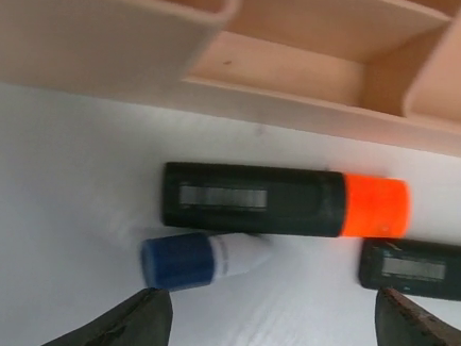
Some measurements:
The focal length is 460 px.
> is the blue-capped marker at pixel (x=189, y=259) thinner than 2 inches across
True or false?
True
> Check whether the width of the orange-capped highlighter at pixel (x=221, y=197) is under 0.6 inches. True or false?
False
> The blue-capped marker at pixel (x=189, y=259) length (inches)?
1.9 inches
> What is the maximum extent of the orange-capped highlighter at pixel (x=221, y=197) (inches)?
4.1 inches
